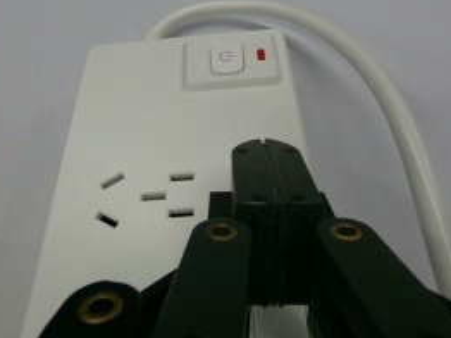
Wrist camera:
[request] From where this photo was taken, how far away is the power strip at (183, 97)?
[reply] 14.2 centimeters
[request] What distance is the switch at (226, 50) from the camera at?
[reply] 15.1 centimeters
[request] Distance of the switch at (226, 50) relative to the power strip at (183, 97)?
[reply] 2.7 centimeters
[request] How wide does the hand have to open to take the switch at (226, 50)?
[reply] 1.3 centimeters
